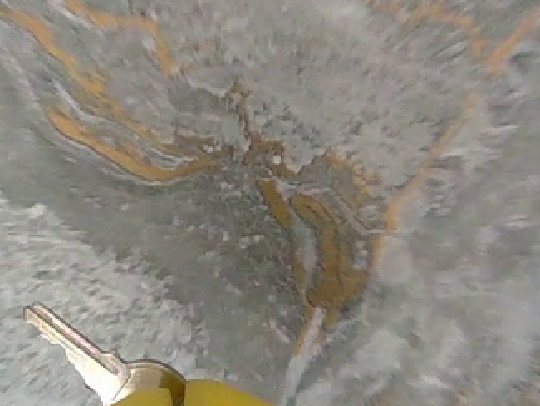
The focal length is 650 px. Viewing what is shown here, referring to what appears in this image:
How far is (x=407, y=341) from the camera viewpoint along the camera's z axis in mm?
132

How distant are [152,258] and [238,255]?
0.017 metres

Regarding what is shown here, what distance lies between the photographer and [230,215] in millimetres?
127

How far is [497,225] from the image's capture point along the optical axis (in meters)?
0.129

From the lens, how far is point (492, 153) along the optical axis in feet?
0.418

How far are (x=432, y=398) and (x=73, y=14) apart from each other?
102 mm

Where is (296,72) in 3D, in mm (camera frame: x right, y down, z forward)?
(5, -25, 124)

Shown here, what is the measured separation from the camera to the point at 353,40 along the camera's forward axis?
0.123m

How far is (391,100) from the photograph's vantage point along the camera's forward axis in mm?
125

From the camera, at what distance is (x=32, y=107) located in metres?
0.122

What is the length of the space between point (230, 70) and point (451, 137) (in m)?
0.043

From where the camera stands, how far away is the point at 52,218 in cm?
12.5

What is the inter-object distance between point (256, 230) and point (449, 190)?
0.037 m

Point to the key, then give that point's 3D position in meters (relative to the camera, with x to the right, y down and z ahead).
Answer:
[85, 351], at (-0.036, 0.029, 0.125)

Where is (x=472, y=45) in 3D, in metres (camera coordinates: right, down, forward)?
(0.037, -0.029, 0.125)
